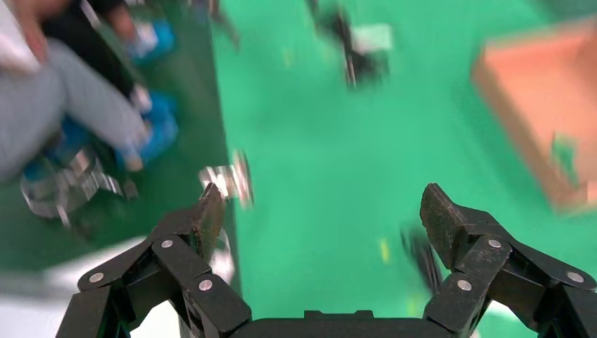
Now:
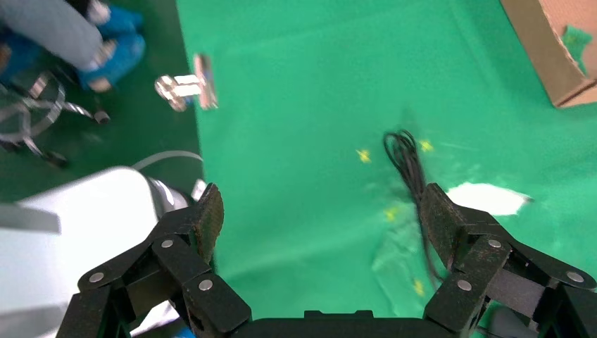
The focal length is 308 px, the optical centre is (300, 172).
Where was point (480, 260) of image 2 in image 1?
on the gripper
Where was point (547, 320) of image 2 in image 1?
on the gripper
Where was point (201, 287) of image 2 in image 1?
on the gripper
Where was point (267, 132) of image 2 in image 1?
[295, 230]
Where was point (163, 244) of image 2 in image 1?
on the gripper
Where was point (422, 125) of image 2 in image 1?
hidden
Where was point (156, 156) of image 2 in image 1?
hidden
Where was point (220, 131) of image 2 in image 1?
[253, 229]
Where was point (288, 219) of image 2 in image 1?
hidden
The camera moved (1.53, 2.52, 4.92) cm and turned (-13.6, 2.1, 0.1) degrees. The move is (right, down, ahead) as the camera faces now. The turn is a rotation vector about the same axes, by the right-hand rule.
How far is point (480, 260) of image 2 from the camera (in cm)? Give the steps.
In image 1: it moves with the camera, so can't triangulate
Depth by eye ≈ 8.8 cm
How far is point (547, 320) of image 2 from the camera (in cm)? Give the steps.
In image 1: it moves with the camera, so can't triangulate
Depth by eye ≈ 8.7 cm
